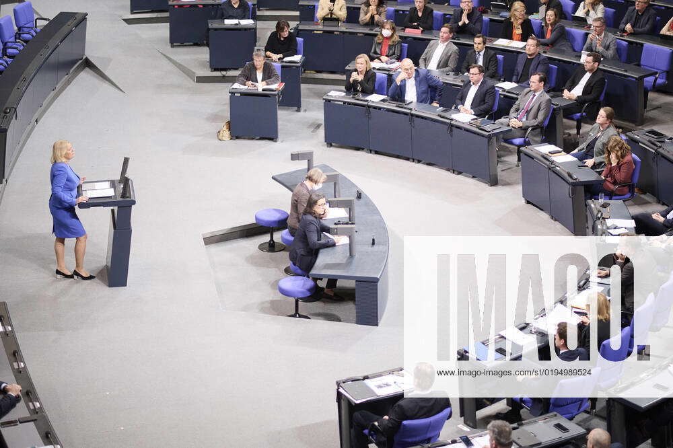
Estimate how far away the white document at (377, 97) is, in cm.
1335.5
